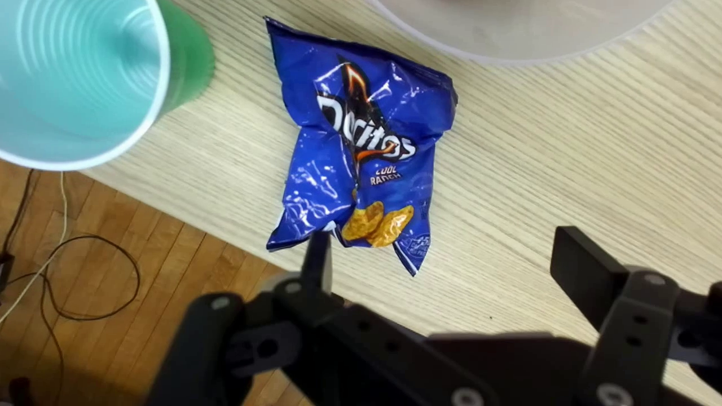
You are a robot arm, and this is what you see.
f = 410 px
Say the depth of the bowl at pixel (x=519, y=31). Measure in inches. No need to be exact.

roughly 9 in

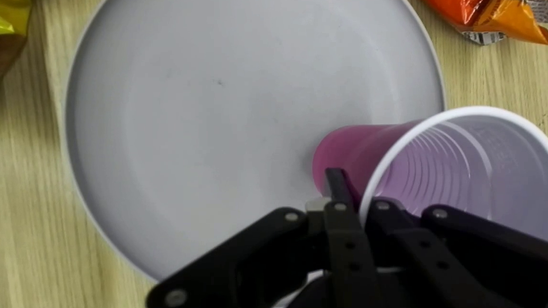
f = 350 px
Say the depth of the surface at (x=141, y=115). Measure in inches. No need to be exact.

roughly 10 in

